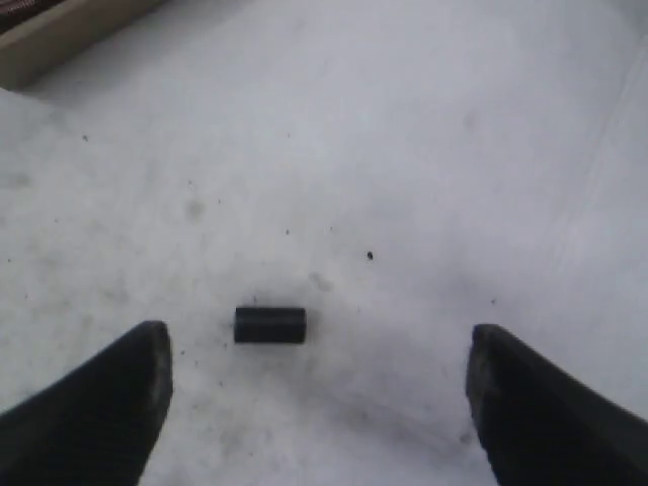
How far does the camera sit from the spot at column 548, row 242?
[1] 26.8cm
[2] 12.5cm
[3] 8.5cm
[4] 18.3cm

[1]

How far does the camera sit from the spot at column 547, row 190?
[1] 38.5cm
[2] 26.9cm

[2]

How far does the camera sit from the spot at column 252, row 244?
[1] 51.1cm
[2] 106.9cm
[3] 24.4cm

[3]

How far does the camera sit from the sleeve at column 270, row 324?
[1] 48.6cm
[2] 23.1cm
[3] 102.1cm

[2]

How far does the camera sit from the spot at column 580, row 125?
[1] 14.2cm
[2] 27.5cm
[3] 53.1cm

[2]

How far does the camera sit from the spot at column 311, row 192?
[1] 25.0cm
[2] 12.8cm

[1]

